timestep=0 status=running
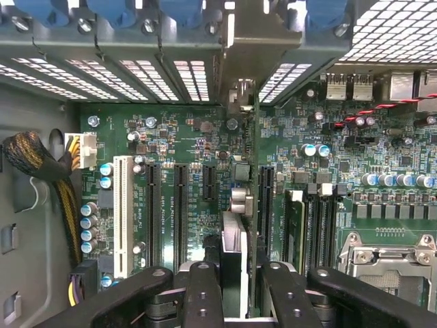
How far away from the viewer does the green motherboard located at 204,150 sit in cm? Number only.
19.4

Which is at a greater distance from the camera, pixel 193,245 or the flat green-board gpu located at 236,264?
pixel 193,245

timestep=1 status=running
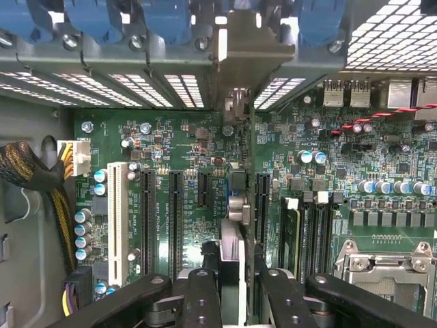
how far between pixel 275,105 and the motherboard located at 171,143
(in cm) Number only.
7.6

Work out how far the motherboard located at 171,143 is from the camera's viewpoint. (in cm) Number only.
19.1

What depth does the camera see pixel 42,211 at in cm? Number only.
16.9

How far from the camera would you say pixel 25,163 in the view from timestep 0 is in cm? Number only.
12.7

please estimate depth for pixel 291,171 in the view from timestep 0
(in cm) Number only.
19.5

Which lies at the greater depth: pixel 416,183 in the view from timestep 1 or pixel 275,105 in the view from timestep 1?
pixel 416,183 in the view from timestep 1

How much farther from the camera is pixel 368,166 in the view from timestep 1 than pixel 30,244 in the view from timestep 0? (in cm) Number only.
3.8

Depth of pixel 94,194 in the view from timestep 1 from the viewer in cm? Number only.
18.9

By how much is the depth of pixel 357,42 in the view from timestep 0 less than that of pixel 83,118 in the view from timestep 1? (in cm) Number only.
6.0

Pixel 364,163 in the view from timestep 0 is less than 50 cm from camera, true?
Yes

